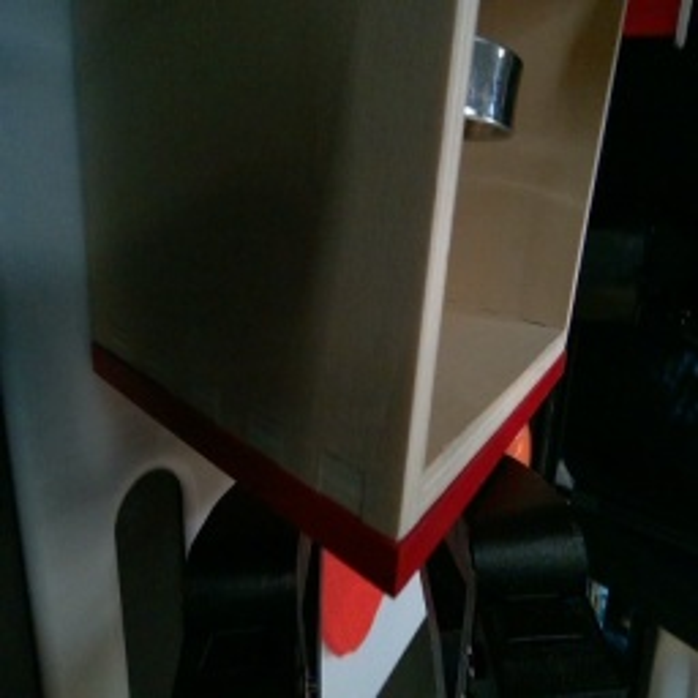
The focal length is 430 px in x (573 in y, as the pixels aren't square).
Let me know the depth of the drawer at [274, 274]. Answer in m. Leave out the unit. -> 0.063
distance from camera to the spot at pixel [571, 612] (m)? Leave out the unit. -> 0.070
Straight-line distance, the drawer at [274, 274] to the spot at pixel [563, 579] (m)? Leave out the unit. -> 0.061
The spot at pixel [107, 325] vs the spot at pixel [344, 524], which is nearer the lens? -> spot at pixel [344, 524]
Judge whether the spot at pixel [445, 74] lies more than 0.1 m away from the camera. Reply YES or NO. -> NO
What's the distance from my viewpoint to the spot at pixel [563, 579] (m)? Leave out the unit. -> 0.071
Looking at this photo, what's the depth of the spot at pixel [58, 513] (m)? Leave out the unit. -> 0.090
